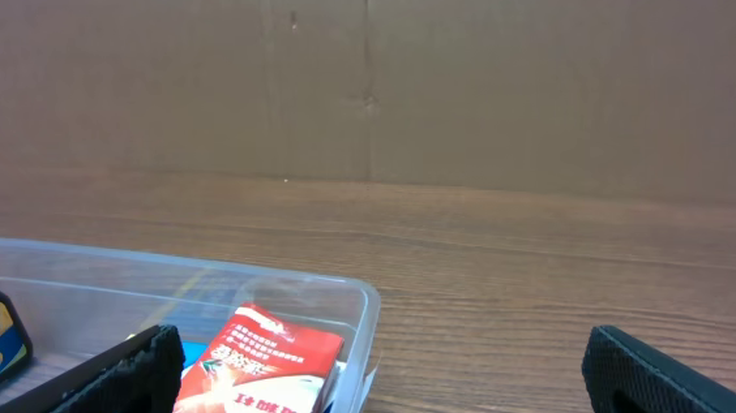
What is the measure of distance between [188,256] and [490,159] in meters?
0.41

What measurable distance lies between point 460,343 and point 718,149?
470 mm

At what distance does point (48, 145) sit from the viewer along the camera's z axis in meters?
0.72

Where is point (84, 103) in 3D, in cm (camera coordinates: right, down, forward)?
(-45.2, -16.5, 67.4)

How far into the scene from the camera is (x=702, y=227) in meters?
0.51

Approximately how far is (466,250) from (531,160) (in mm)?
203

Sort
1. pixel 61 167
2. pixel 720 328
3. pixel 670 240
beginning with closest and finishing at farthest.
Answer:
pixel 720 328
pixel 670 240
pixel 61 167

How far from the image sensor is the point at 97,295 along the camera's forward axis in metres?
0.32

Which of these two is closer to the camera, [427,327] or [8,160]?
[427,327]

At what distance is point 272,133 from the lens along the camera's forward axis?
0.64 meters

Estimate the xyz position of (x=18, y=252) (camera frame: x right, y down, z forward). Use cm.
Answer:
(-25.6, 3.3, 31.5)

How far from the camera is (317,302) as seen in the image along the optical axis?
272 millimetres

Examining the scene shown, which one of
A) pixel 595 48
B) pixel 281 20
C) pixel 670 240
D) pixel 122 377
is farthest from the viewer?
pixel 281 20

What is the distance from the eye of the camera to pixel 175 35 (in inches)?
23.58

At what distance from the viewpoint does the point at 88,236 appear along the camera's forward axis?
0.52 metres

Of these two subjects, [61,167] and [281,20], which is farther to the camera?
[61,167]

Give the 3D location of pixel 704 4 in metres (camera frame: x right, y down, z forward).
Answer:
(0.392, -0.236, 0.474)

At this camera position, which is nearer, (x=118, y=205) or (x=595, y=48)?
(x=595, y=48)

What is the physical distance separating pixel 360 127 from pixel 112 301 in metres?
0.39

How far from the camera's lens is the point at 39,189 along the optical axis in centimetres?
64.5

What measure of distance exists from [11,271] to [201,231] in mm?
210

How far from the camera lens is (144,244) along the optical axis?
1.636ft

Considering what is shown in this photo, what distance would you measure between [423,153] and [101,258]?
1.406ft
